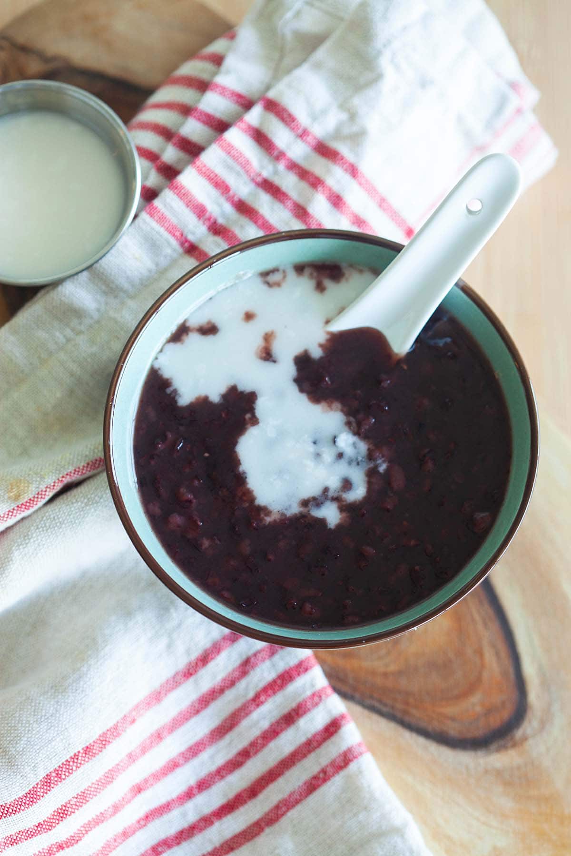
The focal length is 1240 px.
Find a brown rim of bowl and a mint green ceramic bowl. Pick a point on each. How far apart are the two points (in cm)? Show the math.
Brown rim of bowl: at (281, 633), depth ≈ 37.0 cm
Mint green ceramic bowl: at (255, 264), depth ≈ 39.0 cm
Offset across the image ≈ 11.3 cm
Depth offset = 39.0 - 37.0 = 2.0 cm
Straight-line distance = √(offset across the image² + depth offset²) = √(11.3² + 2.0²) = 11.5 cm
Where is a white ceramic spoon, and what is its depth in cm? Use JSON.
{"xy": [436, 255], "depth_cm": 38.3}
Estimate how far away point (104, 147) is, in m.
0.442
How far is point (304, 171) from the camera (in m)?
0.424
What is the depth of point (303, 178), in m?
0.423
